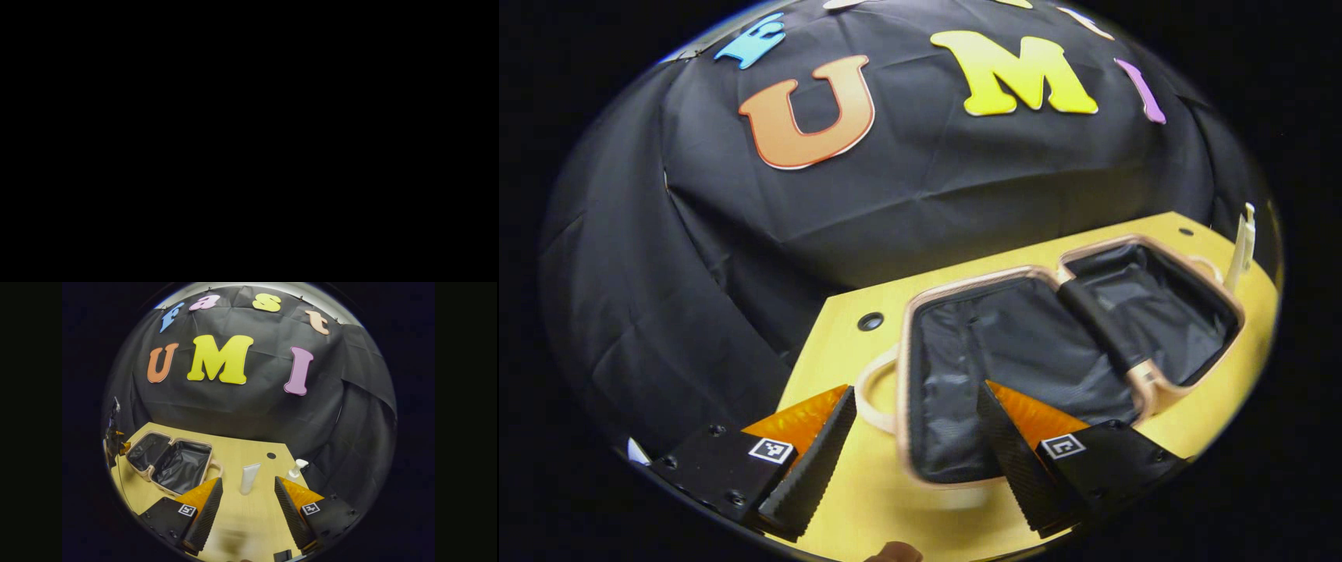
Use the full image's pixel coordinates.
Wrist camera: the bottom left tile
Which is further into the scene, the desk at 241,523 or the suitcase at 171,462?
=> the suitcase
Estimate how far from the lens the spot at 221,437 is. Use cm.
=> 82 cm
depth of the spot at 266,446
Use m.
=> 0.82 m
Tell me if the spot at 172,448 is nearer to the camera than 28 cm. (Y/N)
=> N
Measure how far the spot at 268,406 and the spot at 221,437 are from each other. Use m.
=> 0.37 m
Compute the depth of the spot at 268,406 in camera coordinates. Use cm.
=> 73 cm
